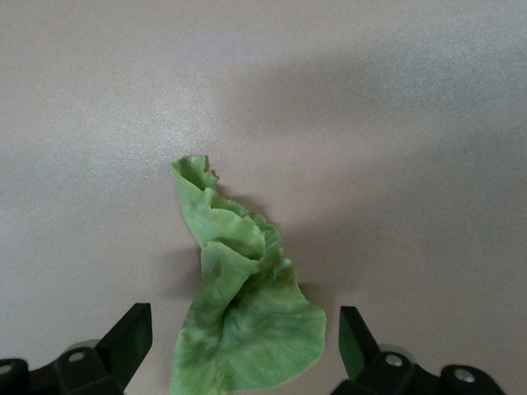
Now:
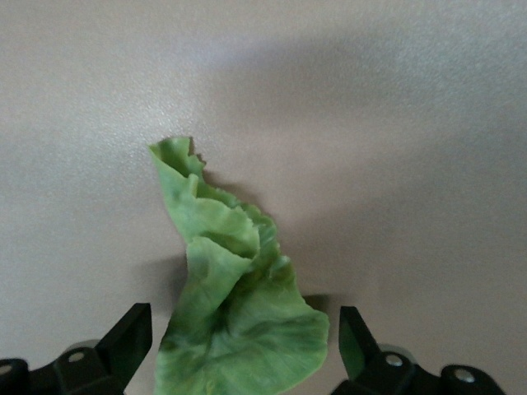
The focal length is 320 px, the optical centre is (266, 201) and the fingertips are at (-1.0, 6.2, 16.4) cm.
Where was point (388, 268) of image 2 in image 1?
[380, 268]
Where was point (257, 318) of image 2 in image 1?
[263, 313]
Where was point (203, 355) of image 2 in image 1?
[215, 346]
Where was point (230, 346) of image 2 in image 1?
[239, 338]
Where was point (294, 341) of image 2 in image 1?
[295, 335]
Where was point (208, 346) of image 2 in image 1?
[220, 337]
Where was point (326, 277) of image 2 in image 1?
[324, 277]
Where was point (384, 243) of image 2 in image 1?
[379, 245]
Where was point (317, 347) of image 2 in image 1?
[316, 341]
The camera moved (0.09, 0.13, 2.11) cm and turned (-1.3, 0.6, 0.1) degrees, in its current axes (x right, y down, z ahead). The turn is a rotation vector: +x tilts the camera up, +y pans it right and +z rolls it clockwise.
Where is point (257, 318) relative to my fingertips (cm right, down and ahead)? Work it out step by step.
In image 1: (263, 313)
Lens distortion: small
With the camera's turn undone = (263, 313) rotated by (1.3, -0.6, -0.1) degrees = (260, 305)
Parallax in y = 305 - 318 = -13 px
Pixels from centre = 305 - 201 = 104 px
Depth = (focal length * move down - pixels from centre * move ahead) / parallax = (320 * 0.13 - 104 * 2.11) / (-13) = (41.6 - 219.44) / (-13) = -177.84 / (-13) = 13.7 cm
Right of the camera = (x - centre x) * depth / focal length = (257 - 266) * 13.7 / 320 = -0.4 cm
Down from the camera = (y - centre y) * depth / focal length = (318 - 201) * 13.7 / 320 = 5.0 cm
Offset = (right, down, depth) - fingertips = (-0.4, 5.0, 13.7) - (-1.0, 6.2, 16.4) = (0.6, -1.2, -2.7) cm
Between the fingers? maybe
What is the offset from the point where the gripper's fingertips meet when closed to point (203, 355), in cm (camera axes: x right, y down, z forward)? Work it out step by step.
In image 1: (215, 346)
Lens distortion: small
With the camera's turn undone = (215, 346) rotated by (1.3, -0.6, -0.1) degrees = (212, 338)
Parallax in y = 338 - 355 = -17 px
Pixels from centre = 338 - 201 = 137 px
Depth = (focal length * move down - pixels from centre * move ahead) / parallax = (320 * 0.13 - 137 * 2.11) / (-17) = (41.6 - 289.07) / (-17) = -247.47 / (-17) = 14.6 cm
Right of the camera = (x - centre x) * depth / focal length = (203 - 266) * 14.6 / 320 = -2.9 cm
Down from the camera = (y - centre y) * depth / focal length = (355 - 201) * 14.6 / 320 = 7.0 cm
Offset = (right, down, depth) - fingertips = (-2.9, 7.0, 14.6) - (-1.0, 6.2, 16.4) = (-1.9, 0.8, -1.8) cm
Between the fingers? yes
